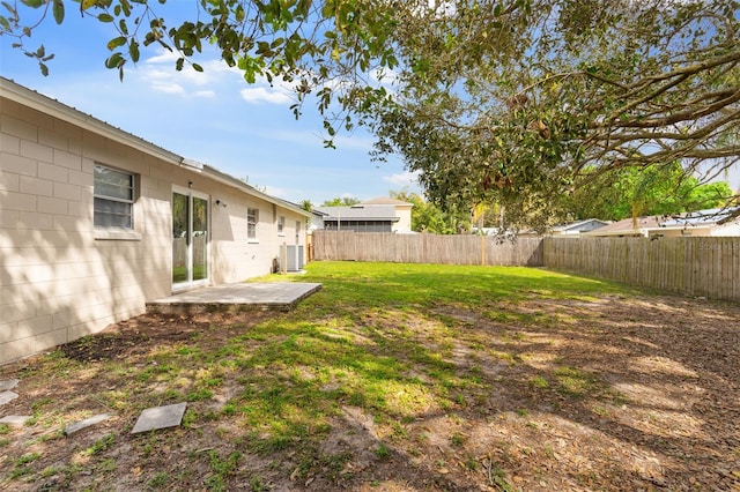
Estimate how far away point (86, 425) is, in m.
2.857
